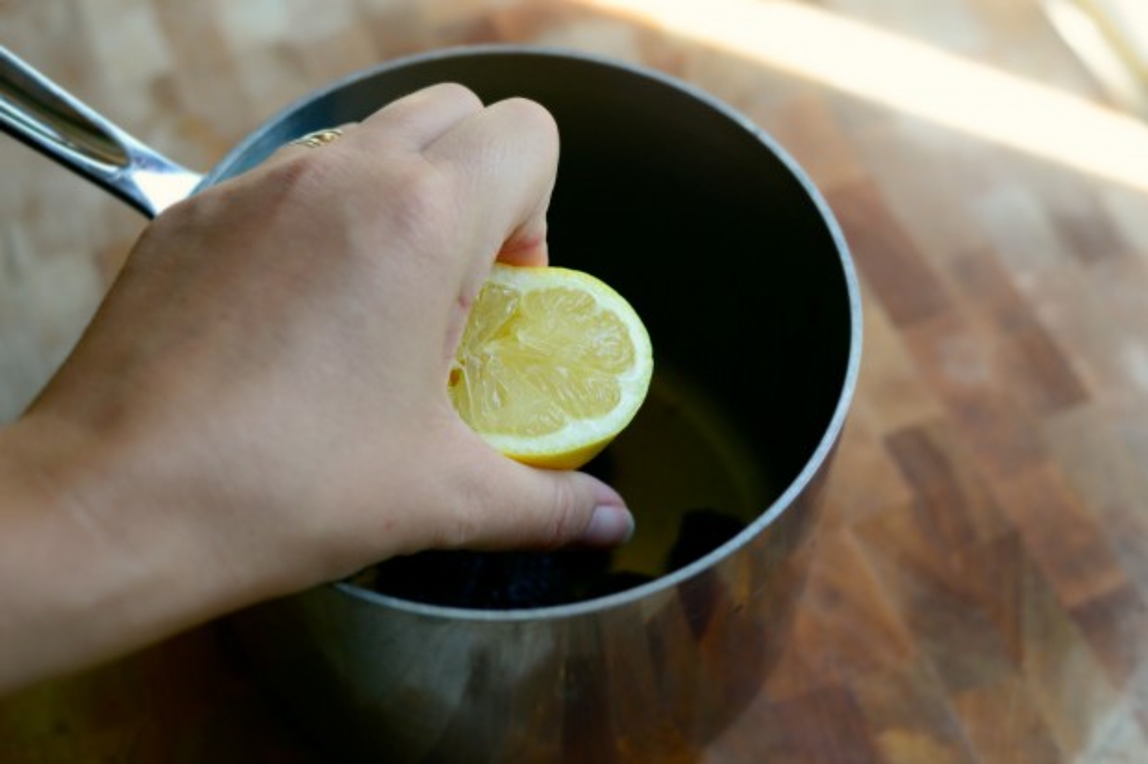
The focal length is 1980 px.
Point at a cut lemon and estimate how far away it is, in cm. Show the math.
Pixel: (550, 365)
Opposite edges: (547, 269), (554, 467)
Apparent span = sqrt((554 - 547)**2 + (467 - 269)**2) = 198 px
Physical span ~ 5.5 cm
Distance = focal length * physical span / apparent span = 1980 * 5.5 / 198 = 55.0 cm
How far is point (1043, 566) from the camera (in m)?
0.61
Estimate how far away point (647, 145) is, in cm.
60.3
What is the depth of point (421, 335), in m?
0.47
